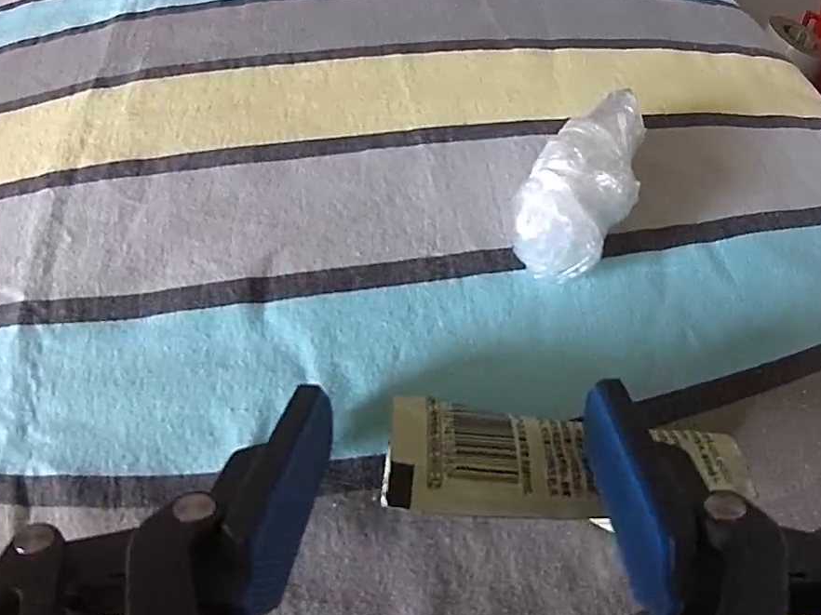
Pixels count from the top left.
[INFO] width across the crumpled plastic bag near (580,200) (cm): 2.9
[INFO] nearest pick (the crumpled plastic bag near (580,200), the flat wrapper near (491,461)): flat wrapper
